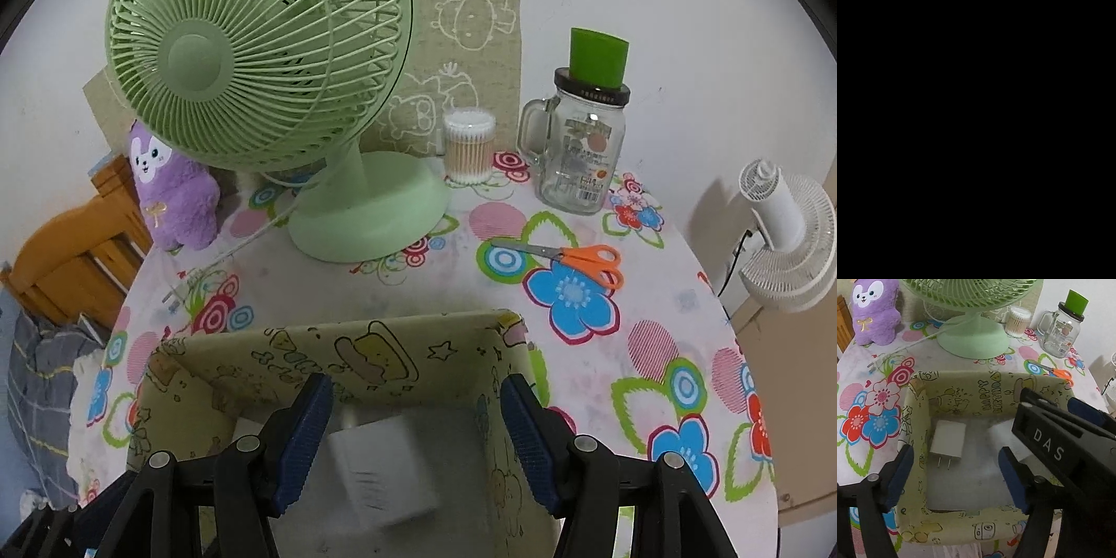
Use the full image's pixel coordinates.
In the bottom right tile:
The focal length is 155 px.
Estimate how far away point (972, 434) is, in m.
0.215
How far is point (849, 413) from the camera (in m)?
0.237
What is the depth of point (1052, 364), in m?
0.316
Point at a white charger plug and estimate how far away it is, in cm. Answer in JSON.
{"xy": [947, 441], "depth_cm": 18.7}
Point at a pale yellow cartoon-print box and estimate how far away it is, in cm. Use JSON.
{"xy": [978, 392], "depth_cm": 17.5}
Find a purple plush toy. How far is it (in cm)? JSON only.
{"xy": [872, 303], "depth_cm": 24.6}
